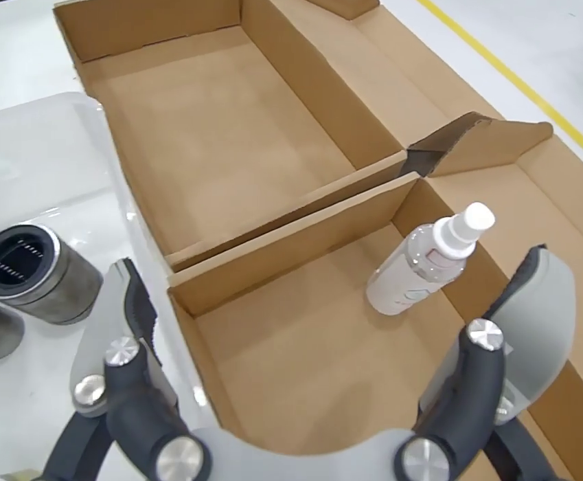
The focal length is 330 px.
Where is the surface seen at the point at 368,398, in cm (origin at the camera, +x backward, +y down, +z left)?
(-25.1, 12.3, -5.7)

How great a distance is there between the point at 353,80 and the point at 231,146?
141 mm

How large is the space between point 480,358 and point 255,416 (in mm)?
204

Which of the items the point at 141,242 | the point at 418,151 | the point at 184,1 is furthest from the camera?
the point at 184,1

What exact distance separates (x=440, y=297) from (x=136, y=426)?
27.7cm

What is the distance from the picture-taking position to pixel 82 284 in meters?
0.242

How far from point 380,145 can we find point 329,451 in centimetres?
25.6

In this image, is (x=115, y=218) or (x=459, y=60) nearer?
(x=115, y=218)

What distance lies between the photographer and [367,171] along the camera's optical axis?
0.867 feet

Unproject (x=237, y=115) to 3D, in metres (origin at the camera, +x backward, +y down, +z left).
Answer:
(-0.366, -0.138, 0.062)

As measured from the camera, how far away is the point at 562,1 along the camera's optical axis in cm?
216.8

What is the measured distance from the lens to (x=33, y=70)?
0.379m

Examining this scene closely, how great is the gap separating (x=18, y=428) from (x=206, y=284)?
0.539ft

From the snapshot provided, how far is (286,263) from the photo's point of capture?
27.5 centimetres

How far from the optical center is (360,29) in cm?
50.1

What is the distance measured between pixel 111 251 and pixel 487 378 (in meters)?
0.297

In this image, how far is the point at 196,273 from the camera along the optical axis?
21.4 centimetres

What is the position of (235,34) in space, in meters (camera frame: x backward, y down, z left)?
(-0.428, -0.271, 0.076)

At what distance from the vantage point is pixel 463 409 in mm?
68

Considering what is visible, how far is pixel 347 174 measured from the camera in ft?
1.122

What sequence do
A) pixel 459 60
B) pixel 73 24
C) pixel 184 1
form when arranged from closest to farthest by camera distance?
pixel 73 24
pixel 184 1
pixel 459 60

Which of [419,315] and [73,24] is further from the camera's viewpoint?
[73,24]

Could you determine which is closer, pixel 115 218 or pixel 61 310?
pixel 61 310
